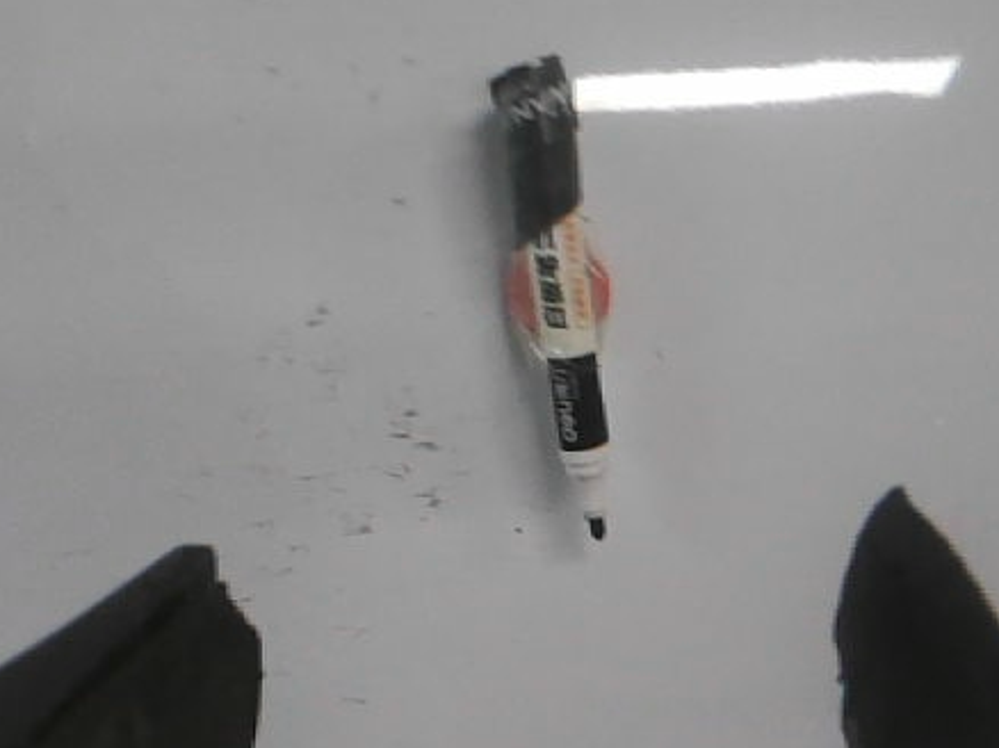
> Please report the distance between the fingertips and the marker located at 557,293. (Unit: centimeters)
19.6 cm
